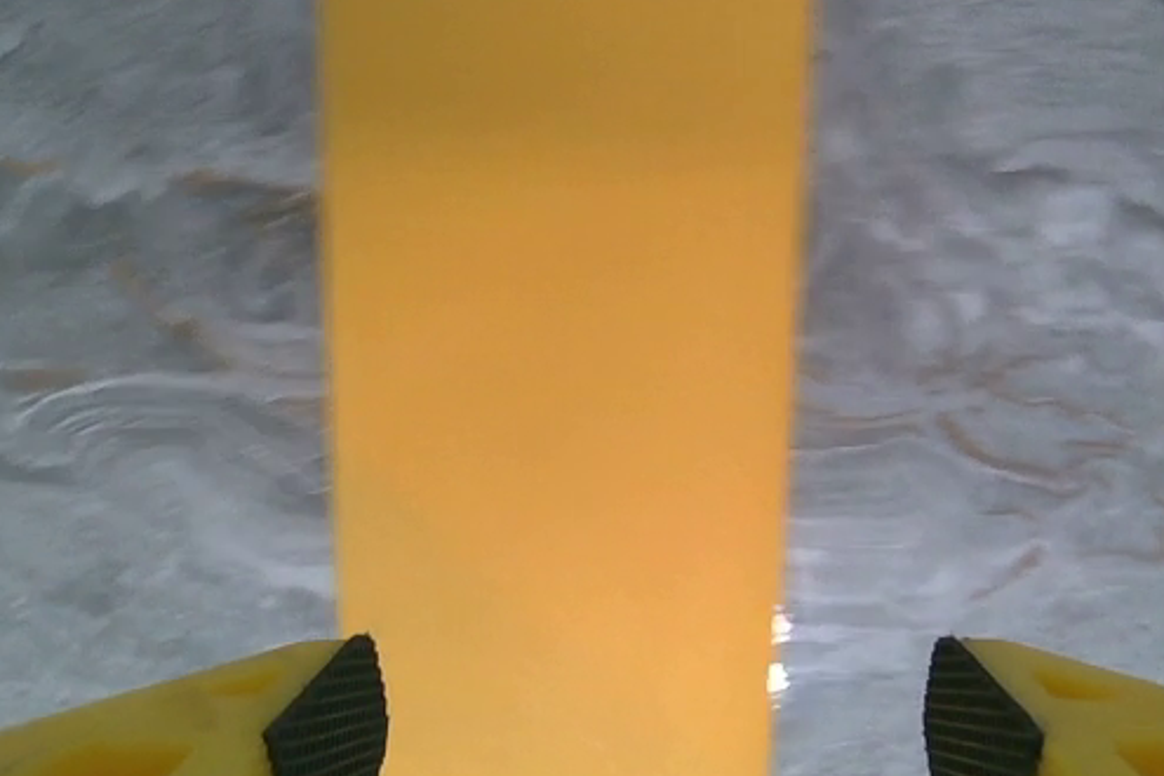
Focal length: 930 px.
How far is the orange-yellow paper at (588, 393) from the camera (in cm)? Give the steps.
Actual size ~ 9.8 cm
Edges: (332, 393), (791, 393)
Size in the image = 791 - 332 = 459 px
Distance = focal length * actual size / size in the image = 930 * 9.8 / 459 = 19.9 cm
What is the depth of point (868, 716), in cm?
22.8
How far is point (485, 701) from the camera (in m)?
0.194
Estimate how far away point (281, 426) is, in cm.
17.2
